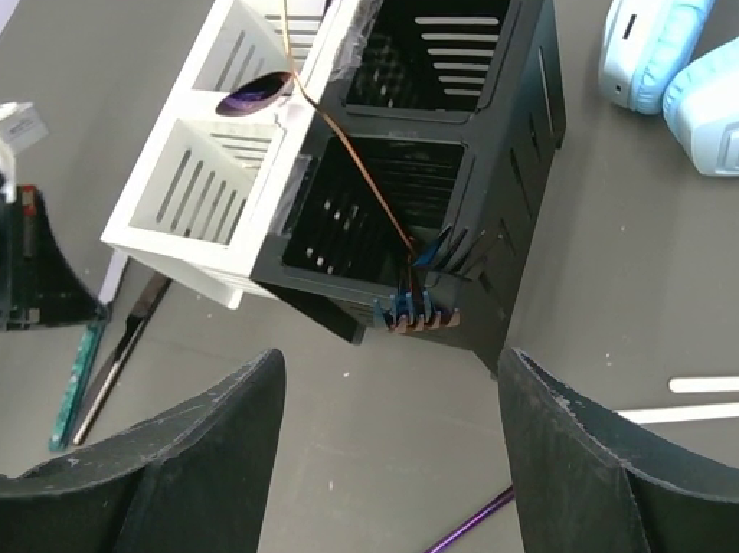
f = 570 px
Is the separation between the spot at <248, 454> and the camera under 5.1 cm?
nope
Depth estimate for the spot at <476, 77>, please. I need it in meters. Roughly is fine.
0.36 m
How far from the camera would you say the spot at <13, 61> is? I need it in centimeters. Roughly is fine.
69 cm
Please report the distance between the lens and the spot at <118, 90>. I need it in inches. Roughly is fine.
24 in
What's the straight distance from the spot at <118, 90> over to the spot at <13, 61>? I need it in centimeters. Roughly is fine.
20 cm
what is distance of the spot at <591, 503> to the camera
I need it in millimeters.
77 mm
